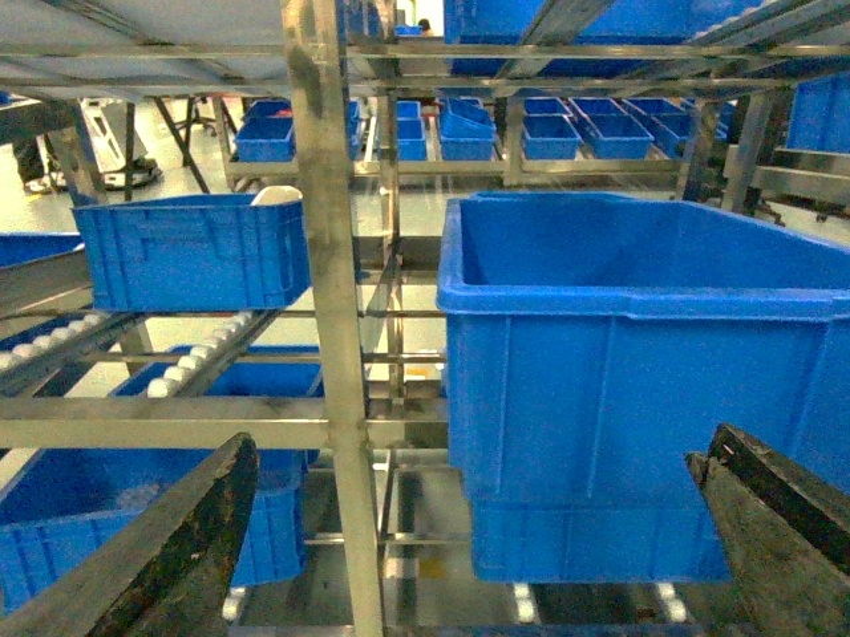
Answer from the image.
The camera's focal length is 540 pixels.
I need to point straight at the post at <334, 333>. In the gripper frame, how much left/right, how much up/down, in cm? 10.0 cm left, then 17.4 cm down
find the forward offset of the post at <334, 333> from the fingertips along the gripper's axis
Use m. 0.333 m
